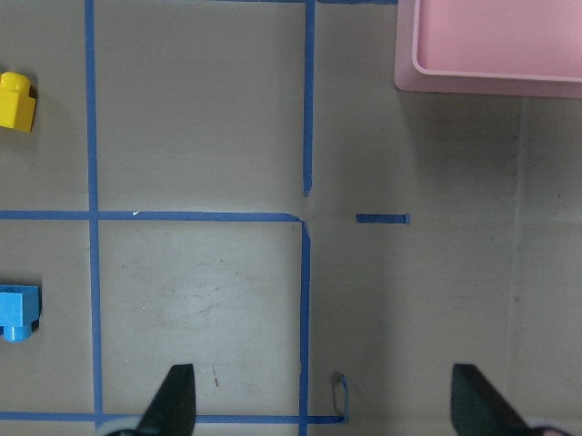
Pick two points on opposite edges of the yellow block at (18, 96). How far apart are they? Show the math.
Real span ≈ 5.9 cm
Edges: (18, 74), (18, 130)
Span in the image = 130 - 74 = 56 px
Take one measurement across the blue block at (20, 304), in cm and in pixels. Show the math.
Real span ≈ 6.1 cm
Edges: (20, 285), (20, 341)
Span in the image = 341 - 285 = 56 px
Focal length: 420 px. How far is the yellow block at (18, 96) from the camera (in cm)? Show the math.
Distance from the camera = focal length · real span / span in the image = 420 · 5.9 / 56 = 44.2 cm
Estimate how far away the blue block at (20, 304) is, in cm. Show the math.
Distance from the camera = focal length · real span / span in the image = 420 · 6.1 / 56 = 45.8 cm
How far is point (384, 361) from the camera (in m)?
0.49
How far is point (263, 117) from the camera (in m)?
0.47
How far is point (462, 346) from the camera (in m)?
0.49
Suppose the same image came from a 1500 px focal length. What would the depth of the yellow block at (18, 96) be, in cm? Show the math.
Distance from the camera = focal length · real span / span in the image = 1500 · 5.9 / 56 = 158.0 cm
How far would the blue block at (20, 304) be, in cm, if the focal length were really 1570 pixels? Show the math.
Distance from the camera = focal length · real span / span in the image = 1570 · 6.1 / 56 = 171.0 cm
